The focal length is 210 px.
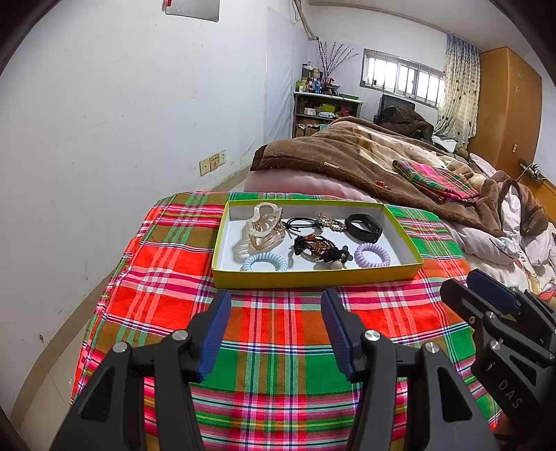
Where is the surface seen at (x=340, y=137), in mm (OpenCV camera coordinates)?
(260, -400, 749)

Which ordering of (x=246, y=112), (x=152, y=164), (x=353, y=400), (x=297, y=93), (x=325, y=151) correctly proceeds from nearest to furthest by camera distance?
(x=353, y=400) < (x=325, y=151) < (x=152, y=164) < (x=246, y=112) < (x=297, y=93)

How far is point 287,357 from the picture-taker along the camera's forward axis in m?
0.184

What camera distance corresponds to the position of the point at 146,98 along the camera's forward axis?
630 mm

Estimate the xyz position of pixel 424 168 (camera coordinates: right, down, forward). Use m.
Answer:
(0.652, -0.305, 0.726)

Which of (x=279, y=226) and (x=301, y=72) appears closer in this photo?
(x=279, y=226)

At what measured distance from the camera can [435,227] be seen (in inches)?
14.20

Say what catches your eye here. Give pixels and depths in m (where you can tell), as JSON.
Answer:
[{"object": "brown blanket", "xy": [347, 156], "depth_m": 0.599}, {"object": "lilac coil tie", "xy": [373, 255]}, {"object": "plaid-covered table", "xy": [278, 364], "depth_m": 0.178}, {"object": "folded plaid cloth", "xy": [438, 180]}, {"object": "pale blue coil tie", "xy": [266, 262]}, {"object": "dark beaded bracelet", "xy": [314, 246]}]

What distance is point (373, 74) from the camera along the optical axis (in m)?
1.776

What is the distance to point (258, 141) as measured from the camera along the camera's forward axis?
1621mm

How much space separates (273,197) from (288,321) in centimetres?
25.3

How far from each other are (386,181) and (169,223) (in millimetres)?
617

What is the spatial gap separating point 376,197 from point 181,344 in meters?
0.556

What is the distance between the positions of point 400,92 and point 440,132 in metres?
0.668

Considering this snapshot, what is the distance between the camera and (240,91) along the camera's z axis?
1.175 metres

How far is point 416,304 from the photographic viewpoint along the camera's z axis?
0.740ft

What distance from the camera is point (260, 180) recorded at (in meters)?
0.572

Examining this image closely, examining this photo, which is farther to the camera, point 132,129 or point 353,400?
point 132,129
